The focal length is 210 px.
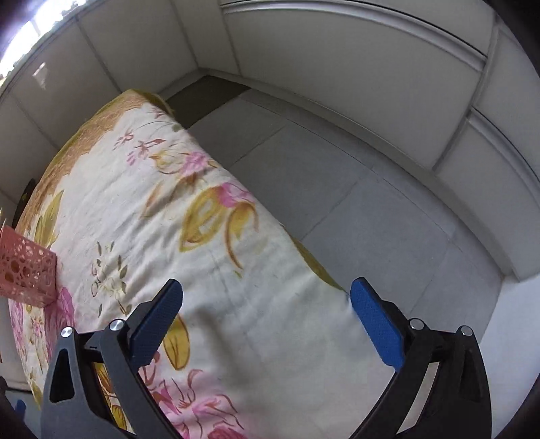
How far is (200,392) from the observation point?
9.6 centimetres

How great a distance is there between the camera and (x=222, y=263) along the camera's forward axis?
12.8 centimetres

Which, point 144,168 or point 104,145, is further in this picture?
point 104,145

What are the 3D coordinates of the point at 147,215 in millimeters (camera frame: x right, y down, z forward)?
(-102, -7, 158)

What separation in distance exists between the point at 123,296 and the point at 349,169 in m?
0.532

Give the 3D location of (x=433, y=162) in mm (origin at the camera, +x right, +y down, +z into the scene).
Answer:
(384, -139, 350)

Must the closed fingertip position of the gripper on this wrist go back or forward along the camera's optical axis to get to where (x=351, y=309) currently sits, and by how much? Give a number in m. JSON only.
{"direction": "back", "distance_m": 0.027}

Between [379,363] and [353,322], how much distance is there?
0.032m

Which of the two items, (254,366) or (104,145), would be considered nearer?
(254,366)

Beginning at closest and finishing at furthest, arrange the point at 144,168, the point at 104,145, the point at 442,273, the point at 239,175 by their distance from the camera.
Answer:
1. the point at 144,168
2. the point at 104,145
3. the point at 442,273
4. the point at 239,175

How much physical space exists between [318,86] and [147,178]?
502 millimetres

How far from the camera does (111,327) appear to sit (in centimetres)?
6.1

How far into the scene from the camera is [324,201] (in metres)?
0.476

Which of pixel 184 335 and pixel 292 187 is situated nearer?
pixel 184 335

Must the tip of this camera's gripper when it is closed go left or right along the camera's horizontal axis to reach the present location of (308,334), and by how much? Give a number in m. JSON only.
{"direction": "right", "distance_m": 0.022}

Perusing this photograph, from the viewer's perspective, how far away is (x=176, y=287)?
0.106 meters

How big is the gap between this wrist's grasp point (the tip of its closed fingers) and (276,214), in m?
0.365

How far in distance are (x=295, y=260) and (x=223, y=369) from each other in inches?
3.17

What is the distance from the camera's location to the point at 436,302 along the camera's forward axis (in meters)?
0.327

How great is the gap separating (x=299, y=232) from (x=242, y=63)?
0.631m

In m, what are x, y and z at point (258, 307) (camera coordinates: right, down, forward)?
(-0.005, 0.048, 0.113)

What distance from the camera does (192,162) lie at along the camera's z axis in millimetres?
169

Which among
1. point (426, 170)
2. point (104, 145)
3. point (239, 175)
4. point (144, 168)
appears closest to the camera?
point (144, 168)

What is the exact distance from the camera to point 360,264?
0.404 metres

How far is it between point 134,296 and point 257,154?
51.4 centimetres

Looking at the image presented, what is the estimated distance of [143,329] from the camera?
69 millimetres

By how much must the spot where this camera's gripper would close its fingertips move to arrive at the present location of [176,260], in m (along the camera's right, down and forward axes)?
(-0.065, -0.011, 0.006)
